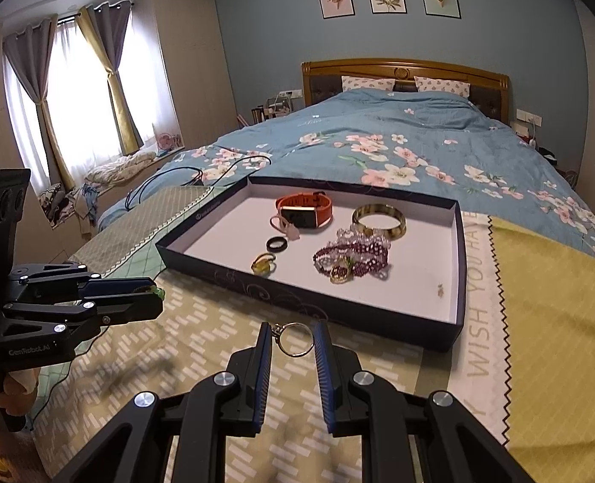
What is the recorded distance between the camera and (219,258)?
0.911ft

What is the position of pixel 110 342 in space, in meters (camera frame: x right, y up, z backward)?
(-0.179, -0.092, -0.189)

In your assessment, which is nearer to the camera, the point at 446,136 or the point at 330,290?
the point at 330,290

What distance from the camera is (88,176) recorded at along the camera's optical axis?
1.67 metres

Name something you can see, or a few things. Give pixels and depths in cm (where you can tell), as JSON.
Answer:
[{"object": "tray", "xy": [290, 297], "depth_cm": 19.5}, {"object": "thin silver ring", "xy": [297, 340]}]

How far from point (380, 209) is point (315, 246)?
0.10 meters

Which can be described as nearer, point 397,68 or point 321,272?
point 321,272

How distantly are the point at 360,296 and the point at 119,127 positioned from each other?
2.69 metres

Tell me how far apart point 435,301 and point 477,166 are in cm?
77.7

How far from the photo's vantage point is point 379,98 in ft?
5.33

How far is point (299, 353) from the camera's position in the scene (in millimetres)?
173

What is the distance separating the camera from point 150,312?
145 mm

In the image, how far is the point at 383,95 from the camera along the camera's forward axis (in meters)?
1.64

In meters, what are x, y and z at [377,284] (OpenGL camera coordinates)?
(0.070, -0.036, -0.218)

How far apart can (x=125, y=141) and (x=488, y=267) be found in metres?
2.74

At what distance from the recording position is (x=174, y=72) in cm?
191.5

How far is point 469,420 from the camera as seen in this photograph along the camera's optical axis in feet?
0.16
